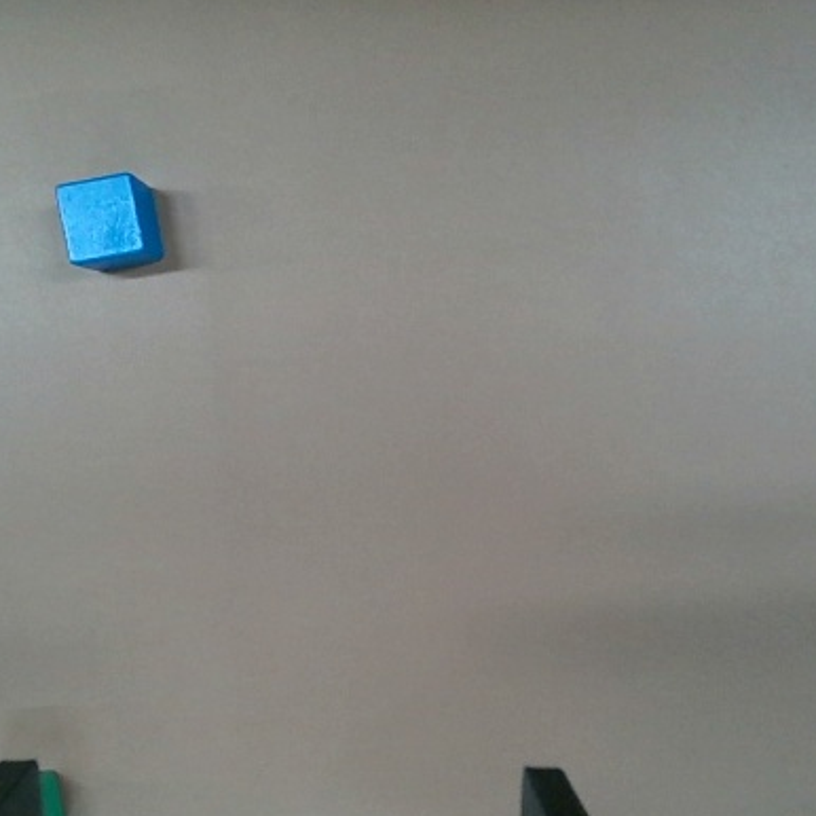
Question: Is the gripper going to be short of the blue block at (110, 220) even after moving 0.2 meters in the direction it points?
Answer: Yes.

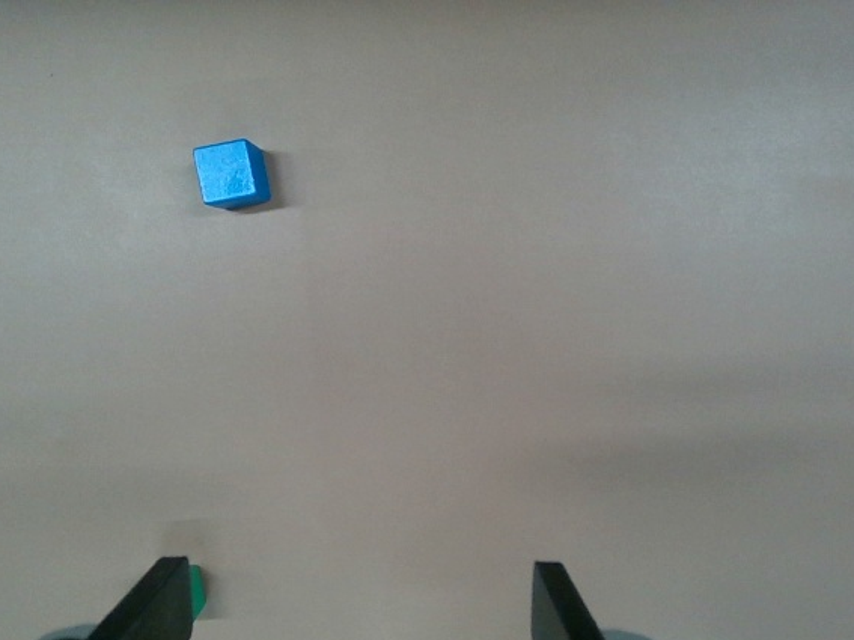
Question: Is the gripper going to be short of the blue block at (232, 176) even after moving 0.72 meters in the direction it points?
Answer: No.

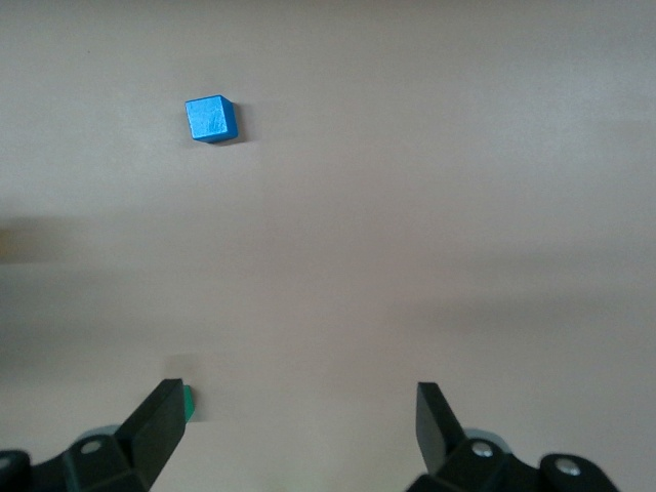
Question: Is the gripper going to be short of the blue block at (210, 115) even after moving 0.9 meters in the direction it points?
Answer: No.

